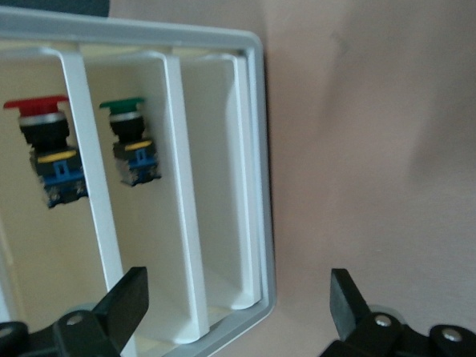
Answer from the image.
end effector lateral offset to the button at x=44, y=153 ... 14.4 cm to the left.
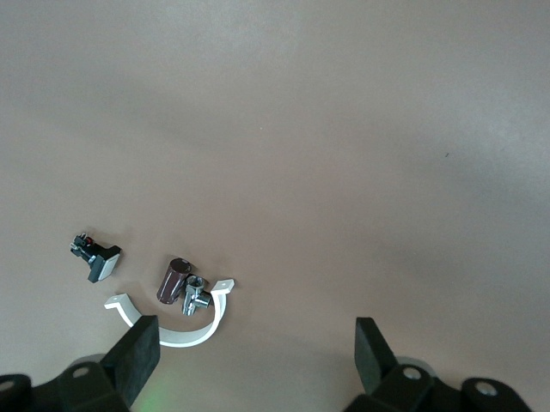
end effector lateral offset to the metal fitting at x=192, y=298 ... 10.7 cm to the left.
